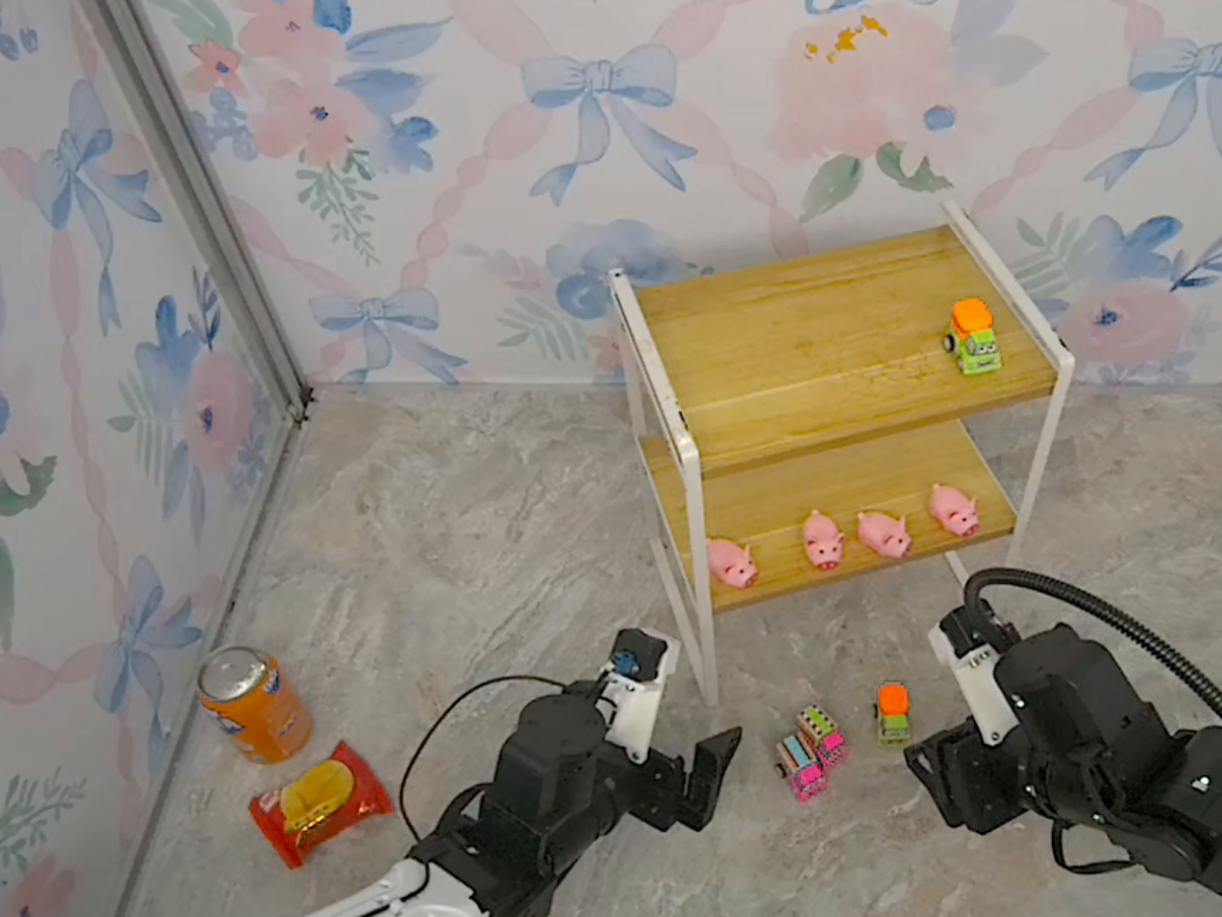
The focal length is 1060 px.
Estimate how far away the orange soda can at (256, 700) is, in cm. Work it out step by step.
Real size ~ 11.6 cm
Edge pixels: (208, 652), (303, 747)
Apparent size = sqrt((303 - 208)**2 + (747 - 652)**2) = 134 px
Distance = focal length * real size / apparent size = 1060 * 11.6 / 134 = 91.8 cm
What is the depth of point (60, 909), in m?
0.859
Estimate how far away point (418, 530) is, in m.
1.102
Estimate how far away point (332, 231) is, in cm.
109.7
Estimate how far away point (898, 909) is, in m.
0.862
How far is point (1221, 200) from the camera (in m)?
1.058
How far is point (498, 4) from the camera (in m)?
0.923
